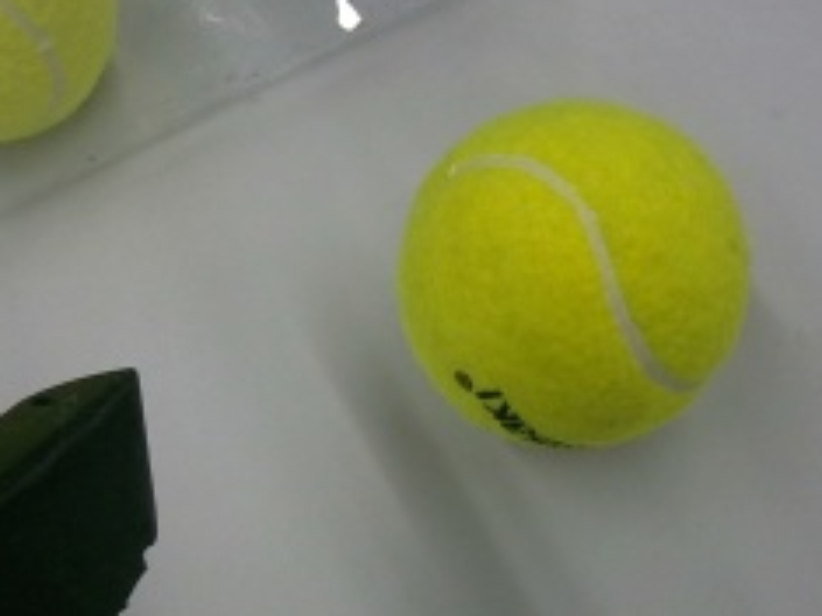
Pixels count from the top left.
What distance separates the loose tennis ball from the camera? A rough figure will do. 12 centimeters.
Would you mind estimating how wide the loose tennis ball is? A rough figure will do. 6 centimeters.
